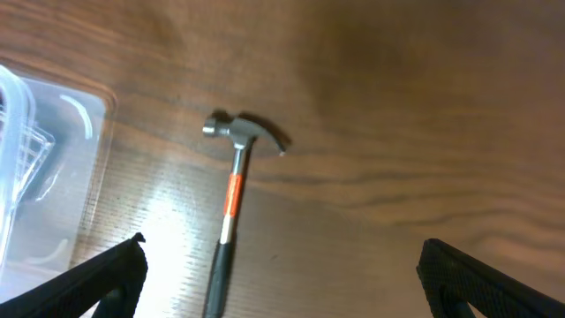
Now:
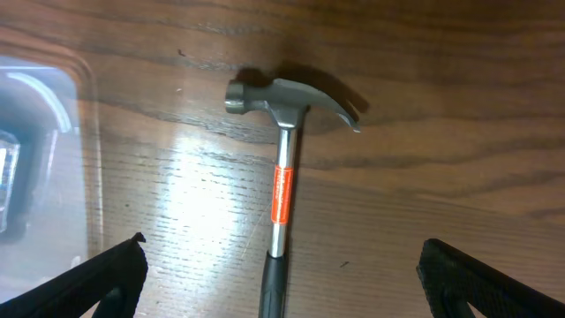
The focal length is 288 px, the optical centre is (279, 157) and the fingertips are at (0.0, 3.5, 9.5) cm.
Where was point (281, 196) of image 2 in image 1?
[232, 194]
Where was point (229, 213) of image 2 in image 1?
[192, 209]
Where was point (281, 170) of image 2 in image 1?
[233, 176]
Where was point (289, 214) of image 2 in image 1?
[236, 211]
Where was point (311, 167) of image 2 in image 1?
[254, 179]
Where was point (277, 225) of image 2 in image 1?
[227, 218]
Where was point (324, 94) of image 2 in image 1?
[265, 130]
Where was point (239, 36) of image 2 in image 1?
[217, 92]
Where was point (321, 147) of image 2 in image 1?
[261, 167]
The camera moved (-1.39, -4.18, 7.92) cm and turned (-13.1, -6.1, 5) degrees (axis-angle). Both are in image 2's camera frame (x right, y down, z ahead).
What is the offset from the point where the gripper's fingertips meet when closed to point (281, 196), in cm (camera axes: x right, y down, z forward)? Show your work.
In image 1: (232, 194)
Lens distortion: small
Without the rotation = (232, 194) rotated by (13.1, 6.1, -5) degrees = (264, 130)
Parallax in y = 130 - 196 = -66 px
Pixels from centre = 130 - 157 = -27 px
Depth = (focal length * move down - pixels from centre * move ahead) / parallax = (288 * (-4.18) - (-27) * 7.92) / (-66) = (-1203.84 - (-213.84)) / (-66) = -990 / (-66) = 15.0 cm
Right of the camera = (x - centre x) * depth / focal length = (281 - 279) * 15.0 / 288 = 0.1 cm
Down from the camera = (y - centre y) * depth / focal length = (196 - 157) * 15.0 / 288 = 2.0 cm
From the fingertips = (right, down, depth) - fingertips = (0.1, 2.0, 15.0) - (0.0, 3.5, 9.5) = (0.1, -1.5, 5.5) cm
Between the fingers? no
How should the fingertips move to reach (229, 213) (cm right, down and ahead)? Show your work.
In image 1: (192, 209)
Lens distortion: small
Without the rotation = (192, 209) rotated by (13.1, 6.1, -5) degrees = (228, 148)
Parallax in y = 148 - 213 = -65 px
Pixels from centre = 148 - 157 = -9 px
Depth = (focal length * move down - pixels from centre * move ahead) / parallax = (288 * (-4.18) - (-9) * 7.92) / (-65) = (-1203.84 - (-71.28)) / (-65) = -1132.56 / (-65) = 17.4 cm
Right of the camera = (x - centre x) * depth / focal length = (229 - 279) * 17.4 / 288 = -3.0 cm
Down from the camera = (y - centre y) * depth / focal length = (213 - 157) * 17.4 / 288 = 3.4 cm
From the fingertips = (right, down, depth) - fingertips = (-3.0, 3.4, 17.4) - (0.0, 3.5, 9.5) = (-3.0, -0.1, 7.9) cm
Between the fingers? no
